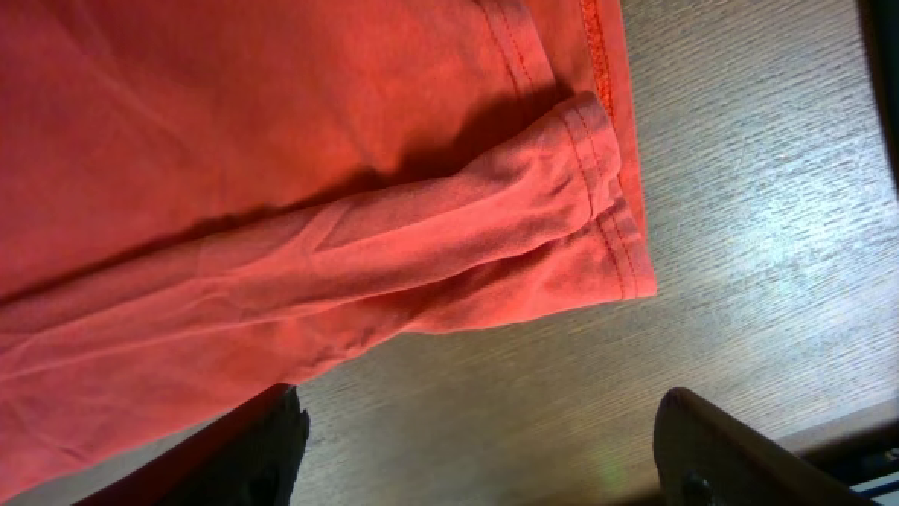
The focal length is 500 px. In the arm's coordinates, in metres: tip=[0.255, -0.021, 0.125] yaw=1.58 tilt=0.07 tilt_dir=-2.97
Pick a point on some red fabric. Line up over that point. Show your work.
Red fabric: at (316, 171)
Going straight down, the gripper lands at: (484, 210)
Gap right in the picture ≈ -0.073 m
Gap up in the picture ≈ 0.015 m
Picture right, in the arm's axes = (cos(yaw), sin(yaw)) = (cos(1.58), sin(1.58)) = (-0.009, 1.000)
Picture up, in the arm's axes = (-sin(yaw), cos(yaw)) = (-1.000, -0.009)
Move = gap right * picture right + gap up * picture up = -0.073 * (-0.009, 1.000) + 0.015 * (-1.000, -0.009) = (-0.014, -0.073) m
Target = tip + move = (0.255, -0.021) + (-0.014, -0.073) = (0.241, -0.094) m
Length of the move = sqrt((-0.014)^2 + (-0.073)^2) = 0.074 m
Already lined up (within 0.02 m)? 0.074 >= 0.02, so no
